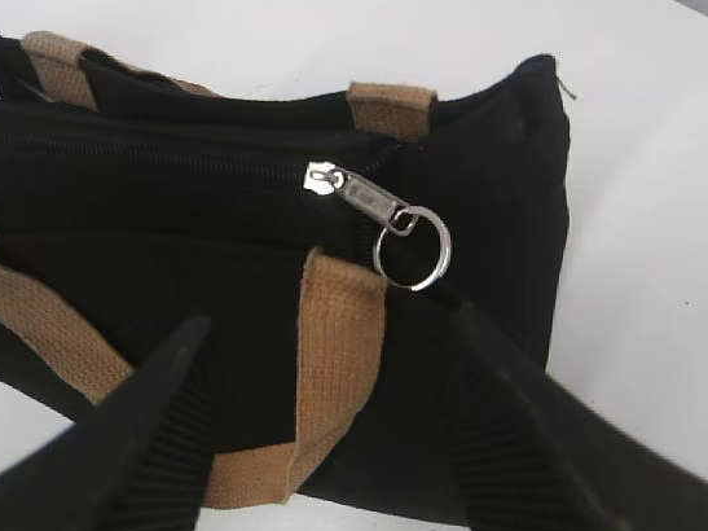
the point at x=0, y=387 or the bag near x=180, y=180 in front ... the bag near x=180, y=180
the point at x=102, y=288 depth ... 192 millimeters
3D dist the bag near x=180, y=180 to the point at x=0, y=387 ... 259 millimeters
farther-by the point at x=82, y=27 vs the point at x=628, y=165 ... 103 millimeters
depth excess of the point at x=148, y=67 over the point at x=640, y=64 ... 62 millimeters
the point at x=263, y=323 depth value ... 181 millimeters
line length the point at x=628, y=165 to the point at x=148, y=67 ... 304 millimeters
